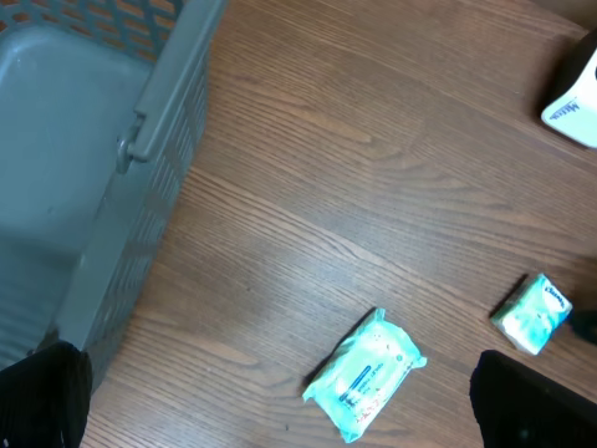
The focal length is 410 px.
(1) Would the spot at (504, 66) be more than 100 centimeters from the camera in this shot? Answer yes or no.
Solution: No.
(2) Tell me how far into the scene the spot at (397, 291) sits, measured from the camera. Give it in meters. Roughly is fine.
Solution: 0.46 meters.
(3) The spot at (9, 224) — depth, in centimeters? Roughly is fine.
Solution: 41 centimeters.
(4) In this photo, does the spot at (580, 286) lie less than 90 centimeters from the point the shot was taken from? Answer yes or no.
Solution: Yes.
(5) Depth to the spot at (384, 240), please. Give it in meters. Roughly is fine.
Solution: 0.47 meters.
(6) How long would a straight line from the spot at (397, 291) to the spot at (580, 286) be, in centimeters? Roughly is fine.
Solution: 22 centimeters.
